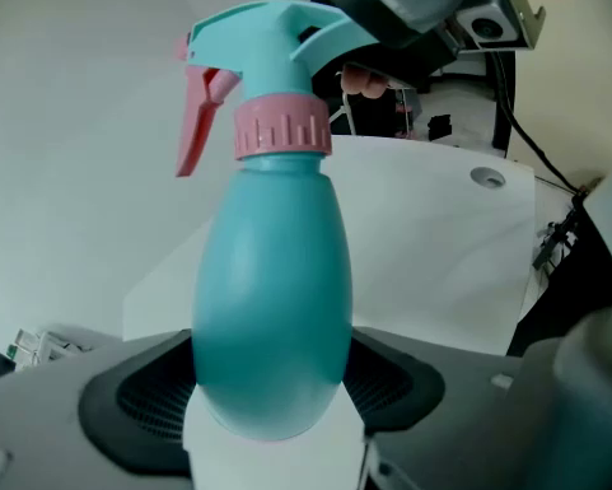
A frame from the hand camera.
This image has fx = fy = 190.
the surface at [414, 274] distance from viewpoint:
22.1 centimeters
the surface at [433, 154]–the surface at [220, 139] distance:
106.6 centimeters
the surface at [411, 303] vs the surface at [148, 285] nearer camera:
the surface at [411, 303]
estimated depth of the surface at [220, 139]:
95.9 centimeters
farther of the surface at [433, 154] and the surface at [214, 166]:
the surface at [214, 166]
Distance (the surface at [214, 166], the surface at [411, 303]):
116.6 centimeters
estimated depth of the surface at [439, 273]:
21.0 centimeters
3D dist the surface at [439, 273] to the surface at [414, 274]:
3.0 centimeters
